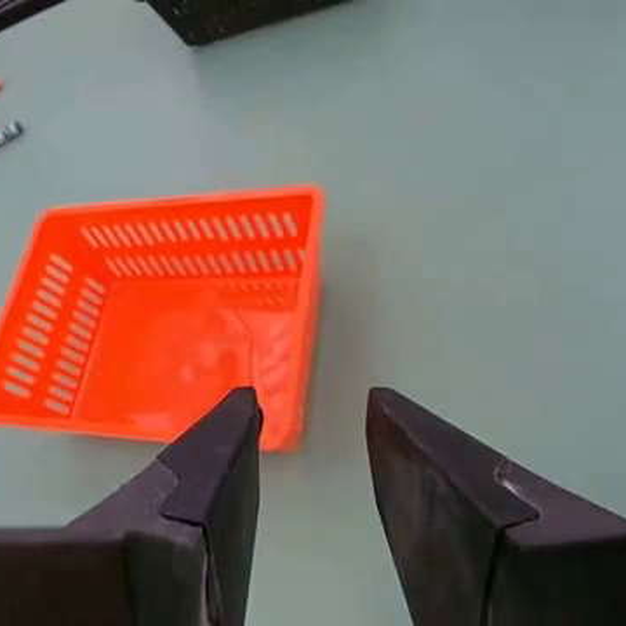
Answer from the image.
(1) Relative to where the hand is now, is the orange basket @ (155, 315) left or right? Reply in plain English.
Solution: Looks like left.
(2) What's the range from the camera to the orange basket @ (155, 315)? Reply in plain English.
Solution: Roughly 30.6 centimetres.
